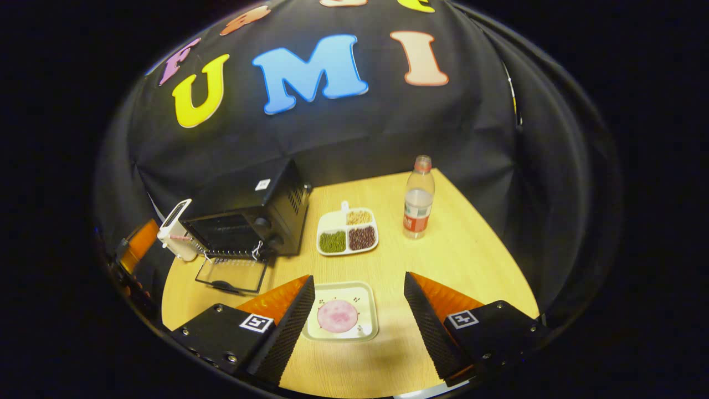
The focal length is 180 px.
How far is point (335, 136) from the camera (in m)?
0.520
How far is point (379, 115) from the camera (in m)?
0.487
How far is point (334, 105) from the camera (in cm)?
45.3
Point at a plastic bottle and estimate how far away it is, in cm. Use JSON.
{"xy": [419, 184], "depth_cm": 31.2}
